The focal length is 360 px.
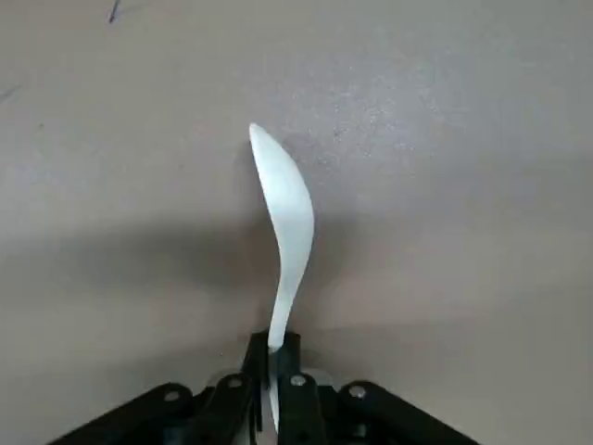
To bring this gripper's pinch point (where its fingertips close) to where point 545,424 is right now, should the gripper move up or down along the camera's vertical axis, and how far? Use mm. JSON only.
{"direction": "down", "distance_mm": 34}

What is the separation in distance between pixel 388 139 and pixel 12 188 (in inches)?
6.24

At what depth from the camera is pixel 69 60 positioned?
0.475 feet

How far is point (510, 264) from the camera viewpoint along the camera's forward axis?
0.499 ft

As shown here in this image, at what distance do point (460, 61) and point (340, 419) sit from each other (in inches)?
5.48

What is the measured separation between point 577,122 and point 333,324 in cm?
13.1

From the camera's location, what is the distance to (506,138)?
14.7 centimetres

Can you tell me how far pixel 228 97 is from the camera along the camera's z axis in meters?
0.15

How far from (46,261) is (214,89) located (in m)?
0.10

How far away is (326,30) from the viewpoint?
0.470 feet

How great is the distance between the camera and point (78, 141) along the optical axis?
0.15 metres

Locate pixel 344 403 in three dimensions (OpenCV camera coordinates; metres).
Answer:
(0.013, 0.051, 0.101)

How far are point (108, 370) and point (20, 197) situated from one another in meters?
0.08

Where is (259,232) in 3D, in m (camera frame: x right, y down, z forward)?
(-0.016, 0.003, 0.151)

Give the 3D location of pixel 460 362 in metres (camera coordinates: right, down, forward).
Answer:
(0.072, 0.061, 0.156)

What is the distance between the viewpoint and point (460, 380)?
0.16m

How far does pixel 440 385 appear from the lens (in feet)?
0.52

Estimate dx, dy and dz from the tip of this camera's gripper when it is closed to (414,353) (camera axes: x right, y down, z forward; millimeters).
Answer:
(60, 2, 0)

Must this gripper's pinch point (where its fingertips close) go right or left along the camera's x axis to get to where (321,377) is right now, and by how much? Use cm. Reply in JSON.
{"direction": "right", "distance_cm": 1.8}

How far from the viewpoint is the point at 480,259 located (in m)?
0.15

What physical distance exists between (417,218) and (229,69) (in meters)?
0.10

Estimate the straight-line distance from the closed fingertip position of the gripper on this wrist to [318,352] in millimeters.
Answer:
18
